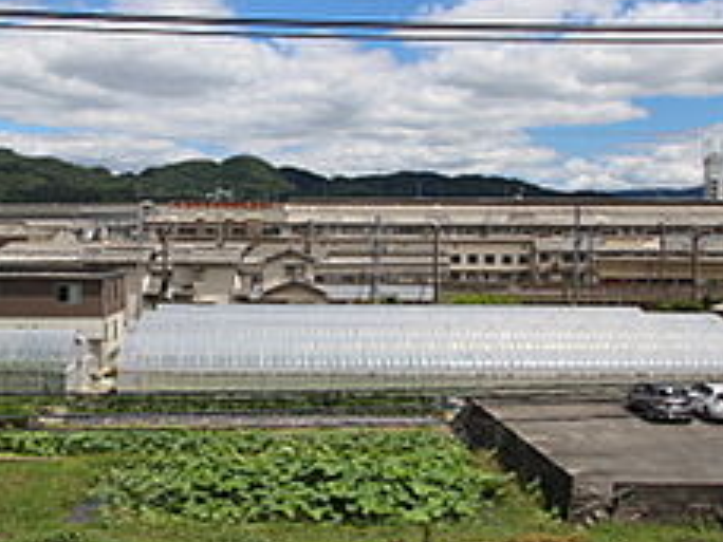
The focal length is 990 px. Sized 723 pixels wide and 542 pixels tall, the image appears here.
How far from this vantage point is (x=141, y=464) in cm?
2281

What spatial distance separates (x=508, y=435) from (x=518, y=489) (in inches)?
116

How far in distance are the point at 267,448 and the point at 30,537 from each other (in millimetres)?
8336

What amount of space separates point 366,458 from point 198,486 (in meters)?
4.32

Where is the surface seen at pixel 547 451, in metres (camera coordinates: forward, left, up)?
(23.04, -4.23, -4.20)

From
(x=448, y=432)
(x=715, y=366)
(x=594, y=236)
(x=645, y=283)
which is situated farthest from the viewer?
(x=594, y=236)

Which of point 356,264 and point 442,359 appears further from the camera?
point 356,264

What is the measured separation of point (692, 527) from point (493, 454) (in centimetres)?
684

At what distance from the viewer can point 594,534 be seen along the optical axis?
17.8 meters

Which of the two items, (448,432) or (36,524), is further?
(448,432)

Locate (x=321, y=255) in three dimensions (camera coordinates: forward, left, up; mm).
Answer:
(75561, 3183, 1131)

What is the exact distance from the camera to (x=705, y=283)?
6278 centimetres

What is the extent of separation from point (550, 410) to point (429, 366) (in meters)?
4.40

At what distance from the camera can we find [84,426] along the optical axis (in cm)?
2659

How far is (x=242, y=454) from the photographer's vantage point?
23643mm

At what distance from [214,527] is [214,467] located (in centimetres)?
396

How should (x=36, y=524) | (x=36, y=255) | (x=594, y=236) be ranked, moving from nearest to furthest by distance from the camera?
(x=36, y=524) → (x=36, y=255) → (x=594, y=236)

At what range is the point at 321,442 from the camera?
25306mm

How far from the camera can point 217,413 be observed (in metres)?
27.6

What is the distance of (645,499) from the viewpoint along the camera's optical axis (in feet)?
62.0

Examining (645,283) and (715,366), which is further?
(645,283)

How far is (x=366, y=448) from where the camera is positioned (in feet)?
80.4

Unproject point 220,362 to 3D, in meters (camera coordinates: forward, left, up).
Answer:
(30.48, 4.45, -2.90)
